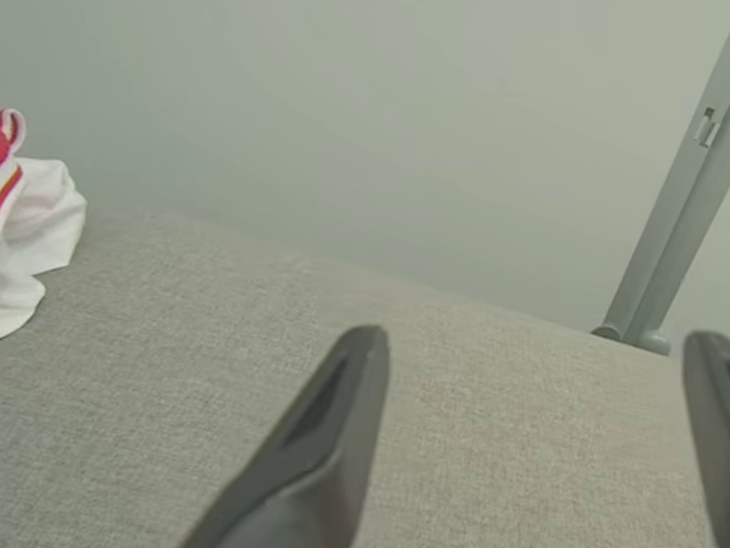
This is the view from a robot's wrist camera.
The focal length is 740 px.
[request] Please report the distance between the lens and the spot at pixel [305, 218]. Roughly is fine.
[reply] 0.82 m
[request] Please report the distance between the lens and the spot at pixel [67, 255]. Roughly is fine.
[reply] 0.41 m
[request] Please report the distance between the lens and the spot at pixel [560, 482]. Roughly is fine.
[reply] 0.33 m
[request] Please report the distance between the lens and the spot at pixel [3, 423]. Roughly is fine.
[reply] 0.30 m
